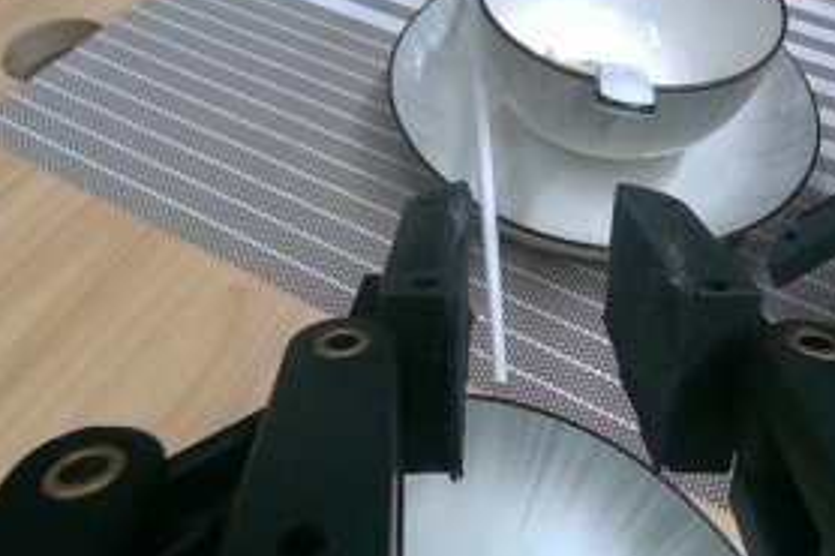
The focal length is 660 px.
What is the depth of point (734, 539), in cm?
19.8
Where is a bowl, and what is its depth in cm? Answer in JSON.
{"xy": [632, 28], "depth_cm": 28.5}
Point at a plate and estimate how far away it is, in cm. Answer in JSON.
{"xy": [743, 169], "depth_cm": 27.5}
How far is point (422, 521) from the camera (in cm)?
18.4
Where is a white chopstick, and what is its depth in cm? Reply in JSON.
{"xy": [491, 232], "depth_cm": 21.6}
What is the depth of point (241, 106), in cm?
29.9
